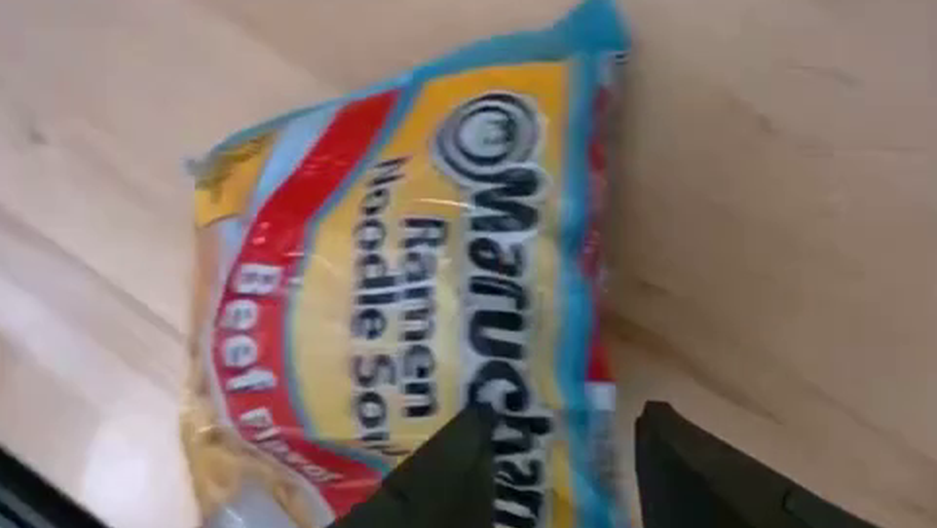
The sideways correction needed to align the end effector with the blue-edged Beef Flavor packet at (404, 343) is 3 cm left.
To be level with the blue-edged Beef Flavor packet at (404, 343), the gripper must still advance 1 cm.
